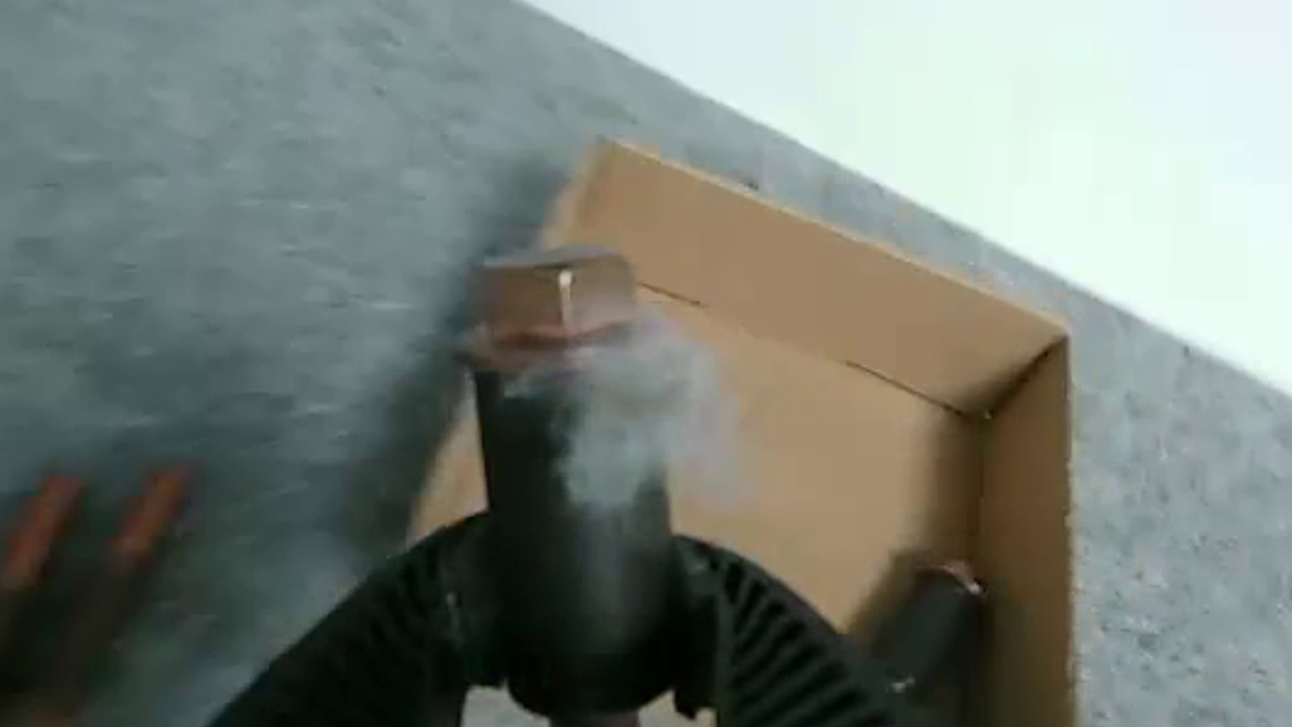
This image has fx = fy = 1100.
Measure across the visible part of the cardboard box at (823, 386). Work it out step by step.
True size ≈ 17.8 cm
Edge pixels: (584, 172), (1071, 608)
Size in the image = √((1071 − 584)² + (608 − 172)²) = 654 px
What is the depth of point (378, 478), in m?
0.294
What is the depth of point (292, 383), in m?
0.304
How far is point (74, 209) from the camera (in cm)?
31.8
